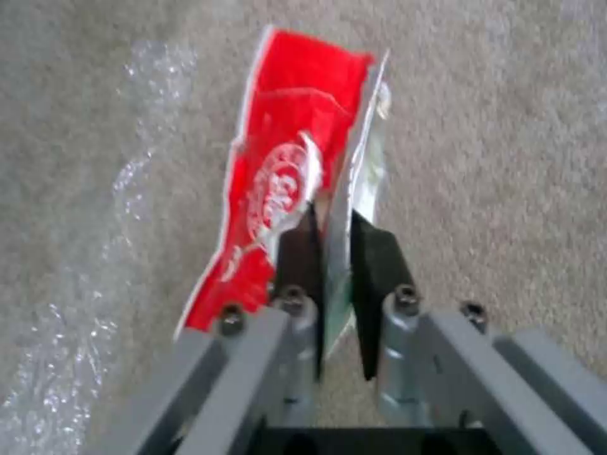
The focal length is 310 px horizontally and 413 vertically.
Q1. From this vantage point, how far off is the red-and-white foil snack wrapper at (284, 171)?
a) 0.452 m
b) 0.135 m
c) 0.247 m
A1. b)

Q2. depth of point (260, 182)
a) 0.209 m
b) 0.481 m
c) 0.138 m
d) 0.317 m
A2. c)

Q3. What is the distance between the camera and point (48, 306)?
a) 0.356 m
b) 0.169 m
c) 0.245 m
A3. b)

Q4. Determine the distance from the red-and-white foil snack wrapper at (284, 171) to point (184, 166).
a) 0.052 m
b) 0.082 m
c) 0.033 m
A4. b)

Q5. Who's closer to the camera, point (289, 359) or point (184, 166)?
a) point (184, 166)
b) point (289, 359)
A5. b)

